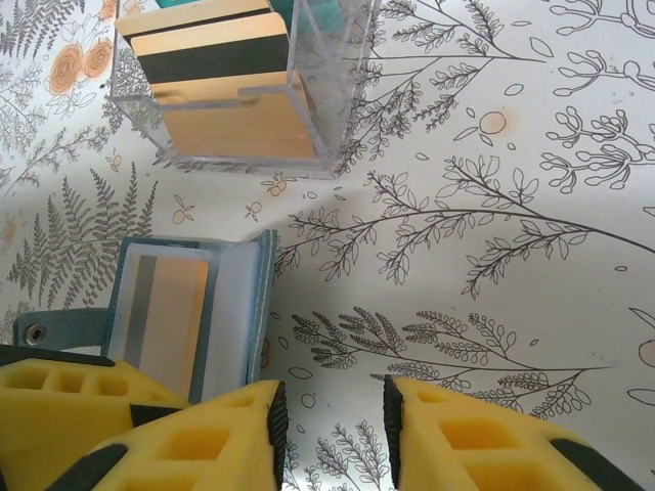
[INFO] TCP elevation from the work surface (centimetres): 5.9
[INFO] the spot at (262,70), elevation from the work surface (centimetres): 3.7
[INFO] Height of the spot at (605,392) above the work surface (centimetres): 0.0
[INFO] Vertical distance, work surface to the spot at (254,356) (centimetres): 5.1
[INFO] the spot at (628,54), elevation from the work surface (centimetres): 0.0
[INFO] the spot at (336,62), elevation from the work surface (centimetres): 2.0
